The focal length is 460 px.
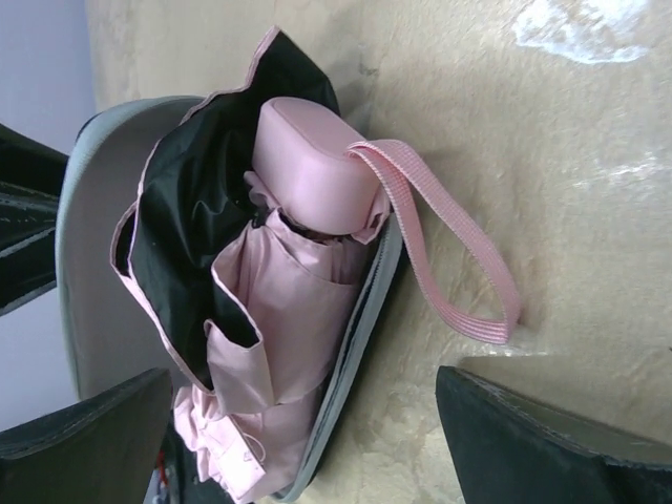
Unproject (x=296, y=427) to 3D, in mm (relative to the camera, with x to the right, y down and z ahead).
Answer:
(-17, 73, 187)

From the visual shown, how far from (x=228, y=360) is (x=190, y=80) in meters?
0.261

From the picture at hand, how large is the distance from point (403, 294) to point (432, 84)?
2.85 inches

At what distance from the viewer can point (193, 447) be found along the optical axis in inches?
7.87

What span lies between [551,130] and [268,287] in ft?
0.292

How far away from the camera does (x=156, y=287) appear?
0.435ft

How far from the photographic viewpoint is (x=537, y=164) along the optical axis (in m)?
0.122

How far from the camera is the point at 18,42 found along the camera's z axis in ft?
2.146

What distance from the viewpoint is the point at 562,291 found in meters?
0.119

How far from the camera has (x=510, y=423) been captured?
0.093m

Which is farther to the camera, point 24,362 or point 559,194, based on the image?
point 24,362

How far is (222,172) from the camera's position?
13.9 centimetres

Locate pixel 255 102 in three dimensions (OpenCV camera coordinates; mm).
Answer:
(-27, -50, 153)

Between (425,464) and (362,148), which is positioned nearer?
(362,148)

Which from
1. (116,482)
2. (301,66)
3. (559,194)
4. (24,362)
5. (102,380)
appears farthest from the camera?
(24,362)

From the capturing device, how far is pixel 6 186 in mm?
176

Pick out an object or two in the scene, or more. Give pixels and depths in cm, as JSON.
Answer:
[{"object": "umbrella", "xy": [290, 285], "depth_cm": 14.1}]

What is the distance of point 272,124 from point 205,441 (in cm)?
13.8
